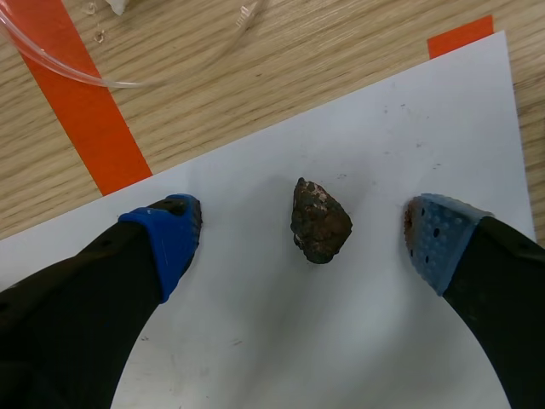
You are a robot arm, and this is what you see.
Can you tell if the surface at (347,302) is closer to the camera than the rock @ (321,223)?
No.

For the surface at (54,295) and the surface at (20,91), which is farther from the camera?
The surface at (20,91).

Give me the range from the camera to the surface at (354,193). Answer in m. A rough figure will do.
Roughly 0.12 m.

